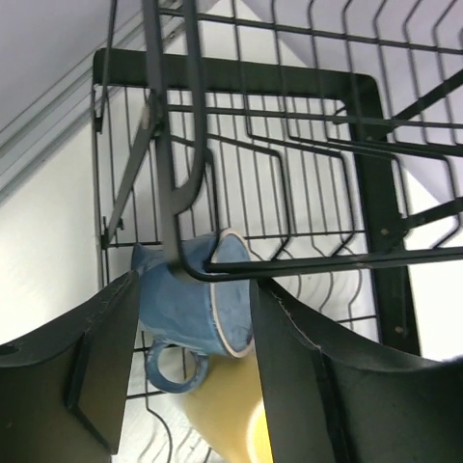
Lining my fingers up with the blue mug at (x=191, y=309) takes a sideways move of 0.001 metres to the left.
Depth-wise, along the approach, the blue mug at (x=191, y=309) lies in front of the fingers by 0.041 metres.
